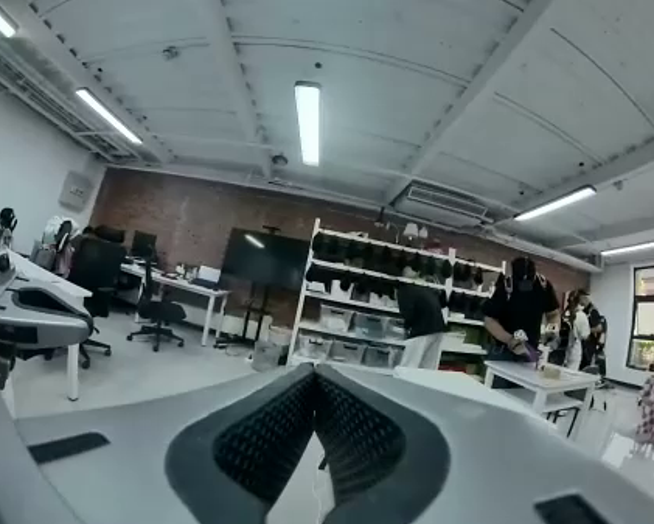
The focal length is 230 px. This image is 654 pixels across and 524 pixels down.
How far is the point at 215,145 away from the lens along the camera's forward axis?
311.5 centimetres

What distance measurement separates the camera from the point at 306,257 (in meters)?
3.231

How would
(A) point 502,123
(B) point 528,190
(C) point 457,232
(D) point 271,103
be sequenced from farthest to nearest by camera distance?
(C) point 457,232
(B) point 528,190
(D) point 271,103
(A) point 502,123

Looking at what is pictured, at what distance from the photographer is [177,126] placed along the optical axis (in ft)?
9.018

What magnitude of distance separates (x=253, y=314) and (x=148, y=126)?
11.243 feet

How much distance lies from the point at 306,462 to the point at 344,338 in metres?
1.875

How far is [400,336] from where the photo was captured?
308.8cm

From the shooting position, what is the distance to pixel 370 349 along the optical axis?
3.022m

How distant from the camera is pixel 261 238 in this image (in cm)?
326.9

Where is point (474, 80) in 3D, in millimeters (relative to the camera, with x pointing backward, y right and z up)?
(-1378, 1177, 1407)

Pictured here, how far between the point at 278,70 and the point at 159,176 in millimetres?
3375

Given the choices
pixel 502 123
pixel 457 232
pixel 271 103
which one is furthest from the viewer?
pixel 457 232

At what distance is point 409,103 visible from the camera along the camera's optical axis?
6.181 ft

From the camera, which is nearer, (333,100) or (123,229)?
(333,100)

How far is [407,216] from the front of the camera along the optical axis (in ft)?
12.662

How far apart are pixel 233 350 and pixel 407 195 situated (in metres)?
3.295

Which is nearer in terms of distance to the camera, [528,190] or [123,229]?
[528,190]

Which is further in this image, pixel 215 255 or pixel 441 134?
pixel 215 255

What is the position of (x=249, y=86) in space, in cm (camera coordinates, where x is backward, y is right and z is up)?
(-196.9, -78.4, 179.4)

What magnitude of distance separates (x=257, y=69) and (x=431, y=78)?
1.557 meters

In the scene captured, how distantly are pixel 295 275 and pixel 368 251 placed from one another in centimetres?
105.3

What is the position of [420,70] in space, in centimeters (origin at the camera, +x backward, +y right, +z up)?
(-149.2, 76.7, 152.5)

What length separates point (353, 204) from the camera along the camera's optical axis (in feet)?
12.660
